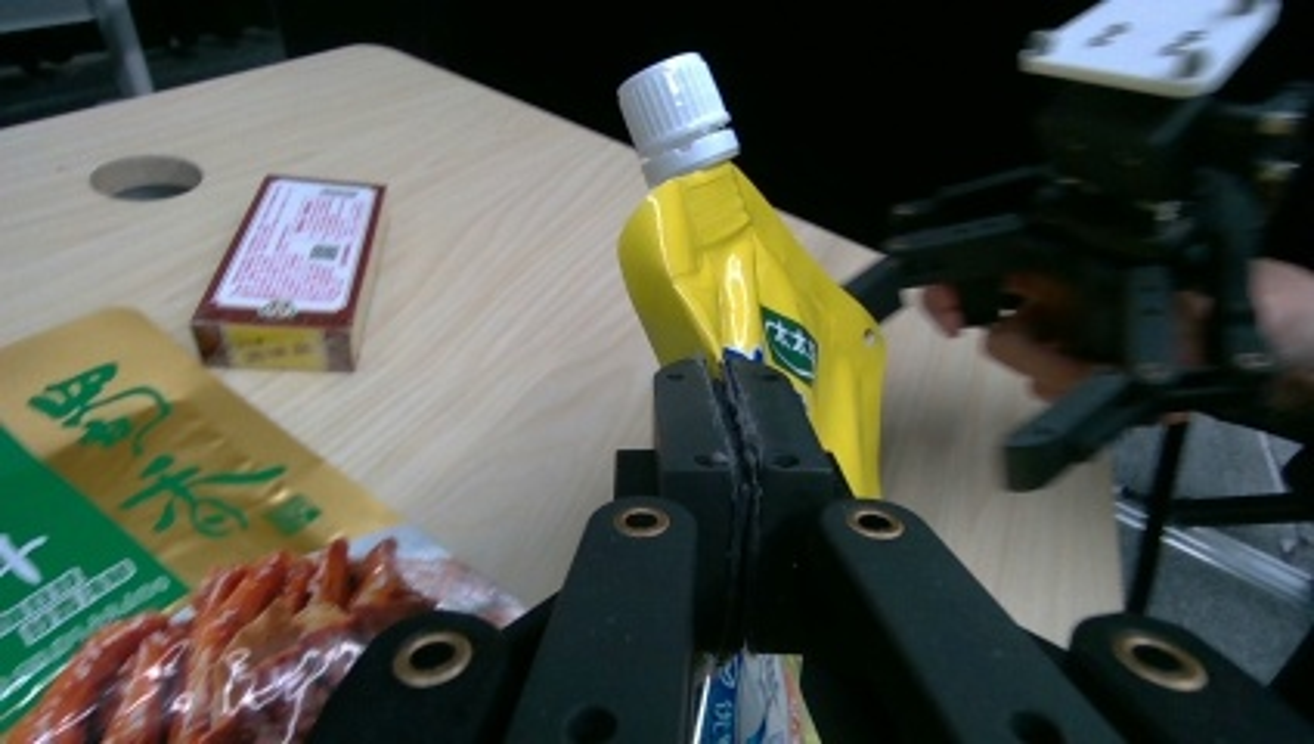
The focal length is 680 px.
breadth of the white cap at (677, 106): 1.7 cm
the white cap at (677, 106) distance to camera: 11.5 cm
